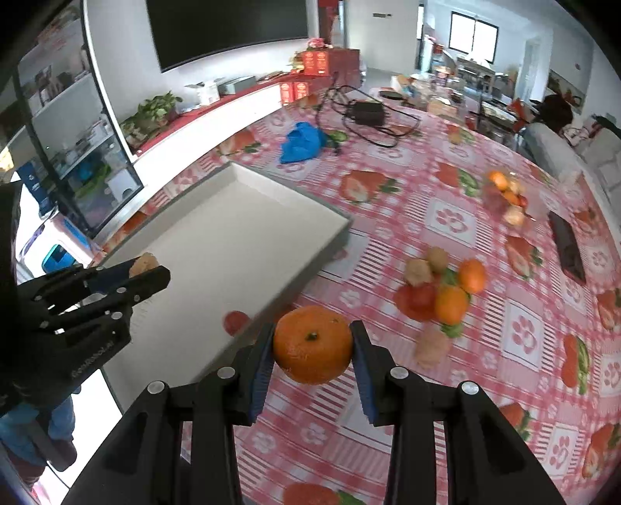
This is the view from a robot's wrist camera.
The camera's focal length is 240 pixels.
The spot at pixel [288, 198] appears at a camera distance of 29 cm.
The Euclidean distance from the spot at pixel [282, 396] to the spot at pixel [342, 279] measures 12 cm.
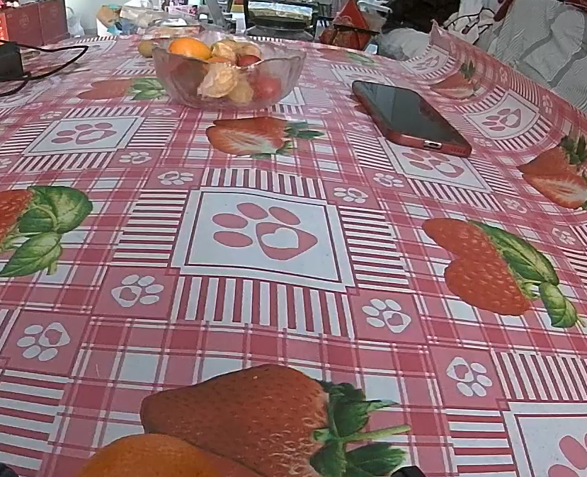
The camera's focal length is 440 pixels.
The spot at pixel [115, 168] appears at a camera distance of 24 cm.
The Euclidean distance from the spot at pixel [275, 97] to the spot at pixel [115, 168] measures 15 cm.
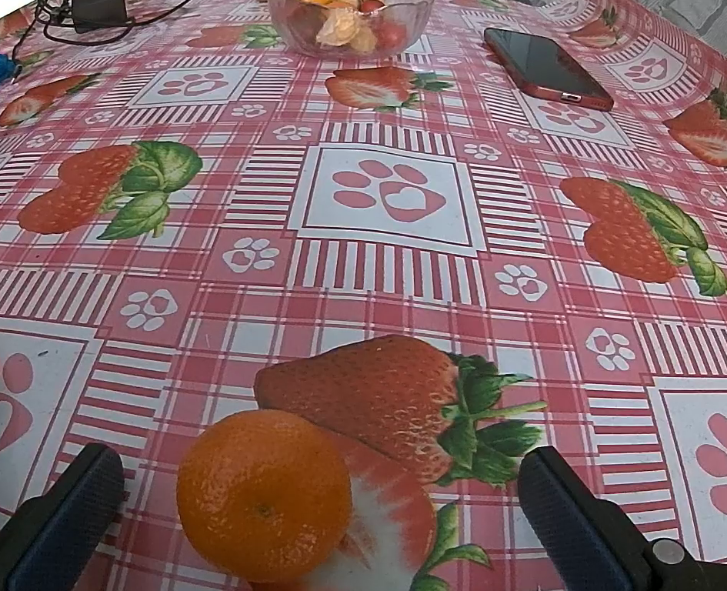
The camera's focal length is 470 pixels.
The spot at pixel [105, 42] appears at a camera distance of 37 cm.
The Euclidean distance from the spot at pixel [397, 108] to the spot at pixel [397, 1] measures 16 cm.
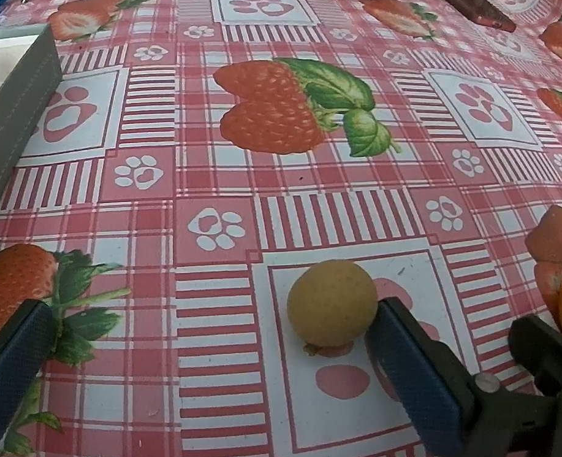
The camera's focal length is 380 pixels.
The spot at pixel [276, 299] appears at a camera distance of 12 cm.
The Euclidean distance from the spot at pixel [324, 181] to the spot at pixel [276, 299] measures 6 cm.
